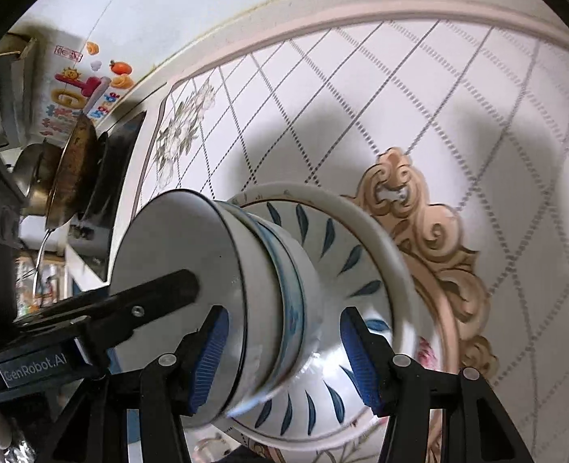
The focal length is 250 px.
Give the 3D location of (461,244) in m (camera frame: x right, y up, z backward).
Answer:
(0.121, -0.007, -0.140)

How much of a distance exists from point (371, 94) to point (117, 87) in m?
0.634

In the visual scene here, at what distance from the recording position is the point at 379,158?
0.596 feet

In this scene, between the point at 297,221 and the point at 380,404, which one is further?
the point at 297,221

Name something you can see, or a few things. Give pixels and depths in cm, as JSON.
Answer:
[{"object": "leaf-patterned plate", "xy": [349, 264], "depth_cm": 14.7}]

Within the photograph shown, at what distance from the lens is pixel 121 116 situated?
59.2 cm

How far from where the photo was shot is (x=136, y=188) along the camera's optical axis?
0.406 metres

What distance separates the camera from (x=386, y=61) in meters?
0.188

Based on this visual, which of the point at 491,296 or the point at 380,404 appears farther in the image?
the point at 491,296

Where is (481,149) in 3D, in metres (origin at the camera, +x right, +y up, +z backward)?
(0.147, 0.065, -0.137)

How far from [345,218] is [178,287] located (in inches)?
3.98

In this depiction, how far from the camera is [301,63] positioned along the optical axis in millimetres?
243

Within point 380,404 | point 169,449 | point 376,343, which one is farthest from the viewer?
point 376,343

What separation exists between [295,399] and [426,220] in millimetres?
161

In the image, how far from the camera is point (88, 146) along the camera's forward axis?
15.68 inches

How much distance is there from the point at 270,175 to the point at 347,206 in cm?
11.1

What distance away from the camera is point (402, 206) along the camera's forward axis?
16.7 centimetres

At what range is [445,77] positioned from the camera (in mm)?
156
